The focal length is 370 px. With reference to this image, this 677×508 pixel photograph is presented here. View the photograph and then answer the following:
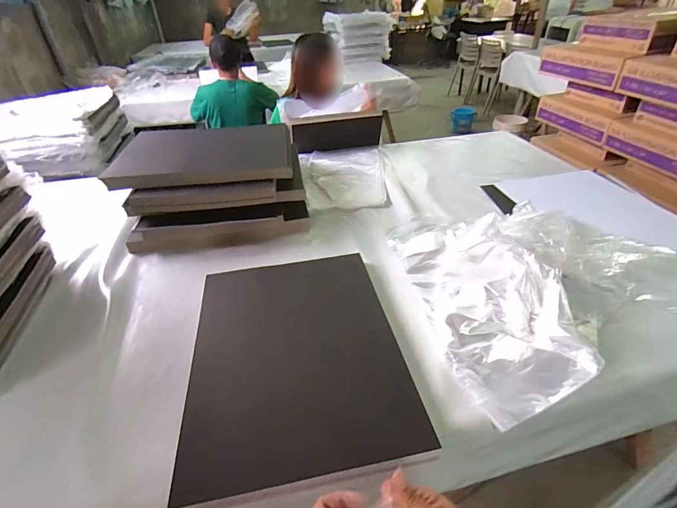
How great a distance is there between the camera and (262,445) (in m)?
0.591

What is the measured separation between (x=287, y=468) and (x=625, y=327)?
2.276 ft

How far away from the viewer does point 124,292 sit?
0.865 meters

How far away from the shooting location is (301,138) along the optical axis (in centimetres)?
144.9

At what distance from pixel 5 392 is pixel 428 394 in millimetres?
745

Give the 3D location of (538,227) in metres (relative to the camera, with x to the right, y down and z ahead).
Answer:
(0.490, -0.064, 0.896)

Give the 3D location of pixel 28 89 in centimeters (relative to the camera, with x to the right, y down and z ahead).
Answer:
(-176.3, -93.7, 208.6)

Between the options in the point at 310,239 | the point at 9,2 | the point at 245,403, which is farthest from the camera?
the point at 9,2

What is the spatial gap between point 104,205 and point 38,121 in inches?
16.97

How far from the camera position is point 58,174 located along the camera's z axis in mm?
1352

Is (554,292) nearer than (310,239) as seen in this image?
Yes

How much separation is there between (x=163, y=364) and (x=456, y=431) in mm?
538

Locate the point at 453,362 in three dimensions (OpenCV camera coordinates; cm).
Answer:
(20.6, 19.5, 65.9)

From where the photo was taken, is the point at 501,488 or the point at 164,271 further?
the point at 501,488

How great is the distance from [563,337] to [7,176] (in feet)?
3.828

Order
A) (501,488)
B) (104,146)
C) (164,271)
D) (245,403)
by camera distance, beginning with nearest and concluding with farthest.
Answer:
1. (245,403)
2. (164,271)
3. (501,488)
4. (104,146)

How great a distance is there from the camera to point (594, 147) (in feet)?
6.133

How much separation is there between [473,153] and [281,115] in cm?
83.7

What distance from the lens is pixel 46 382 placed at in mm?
683

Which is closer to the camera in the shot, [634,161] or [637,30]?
[637,30]

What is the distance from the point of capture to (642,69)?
1.481 metres

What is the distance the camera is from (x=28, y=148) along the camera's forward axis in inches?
49.04

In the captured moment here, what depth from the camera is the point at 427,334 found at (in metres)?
0.725
